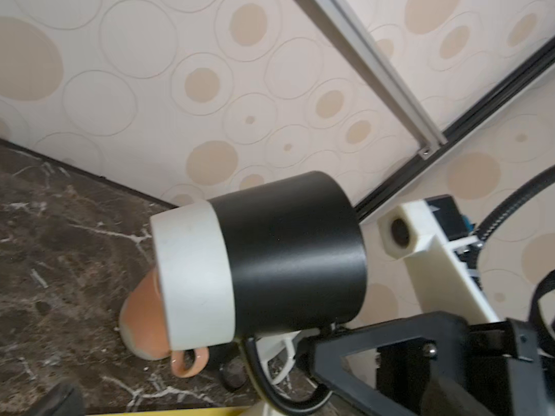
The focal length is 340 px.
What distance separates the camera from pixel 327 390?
7.17 inches

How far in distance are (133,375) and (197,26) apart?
0.438 metres

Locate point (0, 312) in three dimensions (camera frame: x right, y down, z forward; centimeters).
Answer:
(-27.8, 9.8, 32.5)

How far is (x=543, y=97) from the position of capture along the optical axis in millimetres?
755

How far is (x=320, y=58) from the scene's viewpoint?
0.589 m

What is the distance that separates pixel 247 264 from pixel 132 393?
1.024 ft

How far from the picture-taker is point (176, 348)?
163 mm

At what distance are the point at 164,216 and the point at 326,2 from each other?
1.449 feet

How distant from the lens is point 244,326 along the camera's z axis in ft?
0.547

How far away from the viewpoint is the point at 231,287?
6.25 inches

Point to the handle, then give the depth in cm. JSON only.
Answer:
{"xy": [293, 408], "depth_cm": 18.0}

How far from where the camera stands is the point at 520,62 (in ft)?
2.529

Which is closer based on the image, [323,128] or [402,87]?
[402,87]

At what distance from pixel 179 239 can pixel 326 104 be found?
561 mm

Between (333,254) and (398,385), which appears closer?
(333,254)

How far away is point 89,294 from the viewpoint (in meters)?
0.408

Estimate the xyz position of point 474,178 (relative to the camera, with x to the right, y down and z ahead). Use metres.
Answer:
(0.434, -0.062, 0.797)

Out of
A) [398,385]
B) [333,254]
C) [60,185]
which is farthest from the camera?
[60,185]
